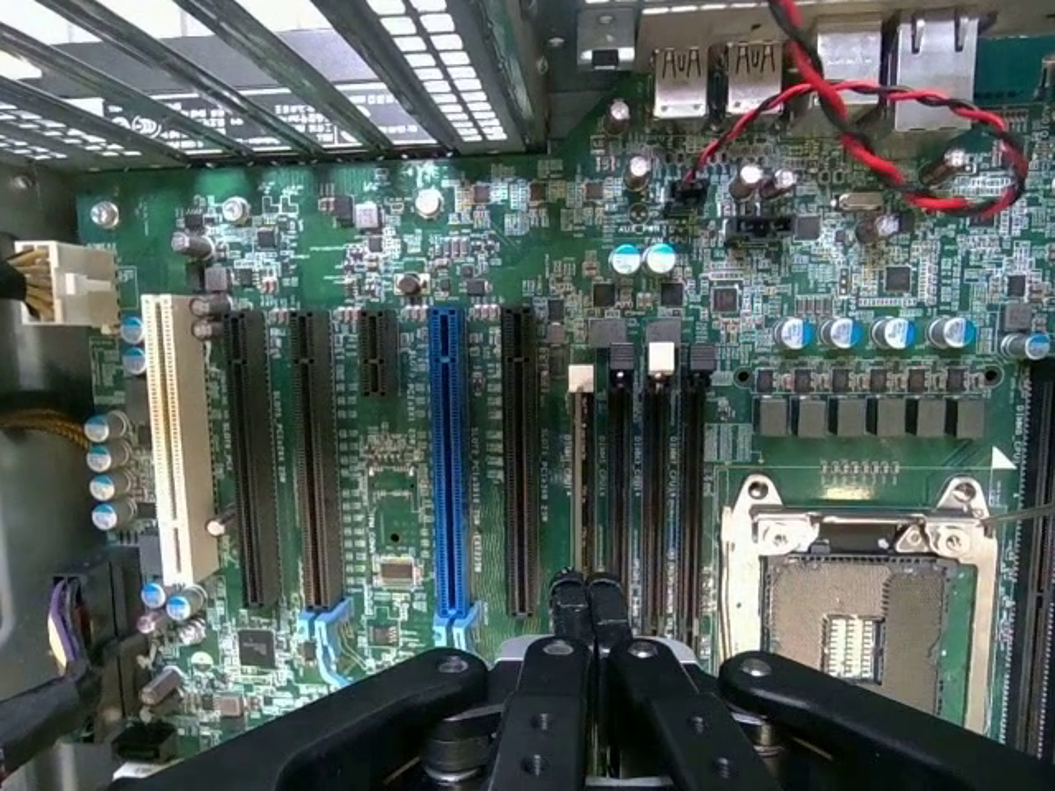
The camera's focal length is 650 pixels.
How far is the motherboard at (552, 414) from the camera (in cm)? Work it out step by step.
Actual size ~ 26.5 cm
Endpoints: (129, 423), (1033, 405)
Size in the image = sqrt((1033 - 129)**2 + (423 - 405)**2) = 904 px
Depth = focal length * actual size / size in the image = 650 * 26.5 / 904 = 19.1 cm
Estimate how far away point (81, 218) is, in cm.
19.6
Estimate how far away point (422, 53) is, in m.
0.12
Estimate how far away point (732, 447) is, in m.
0.18
